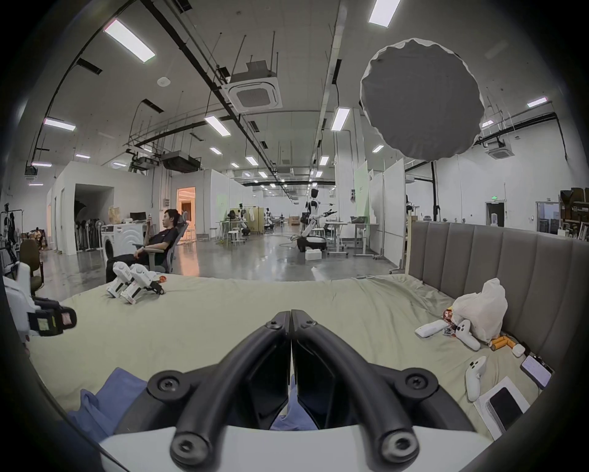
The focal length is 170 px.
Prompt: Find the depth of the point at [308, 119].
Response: 5.63 m.

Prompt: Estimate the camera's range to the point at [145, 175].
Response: Roughly 5.29 m.

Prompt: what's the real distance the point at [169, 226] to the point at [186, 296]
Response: Close to 1.41 m.

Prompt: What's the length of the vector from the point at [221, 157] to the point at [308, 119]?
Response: About 4.09 m apart.

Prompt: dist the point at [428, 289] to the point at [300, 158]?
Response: 7.95 m or so.

